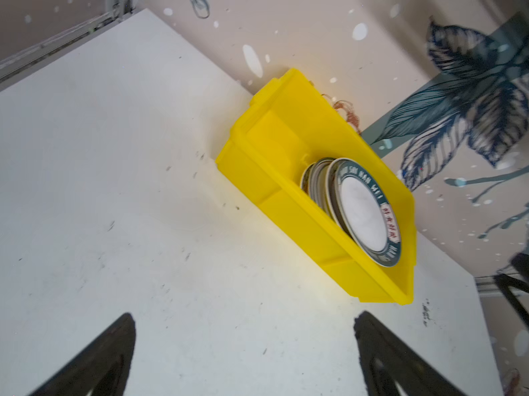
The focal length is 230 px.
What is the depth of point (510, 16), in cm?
32.1
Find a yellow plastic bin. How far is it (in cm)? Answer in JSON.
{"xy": [291, 131], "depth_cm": 50.5}
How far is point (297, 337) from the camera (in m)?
0.33
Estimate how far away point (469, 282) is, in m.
0.67
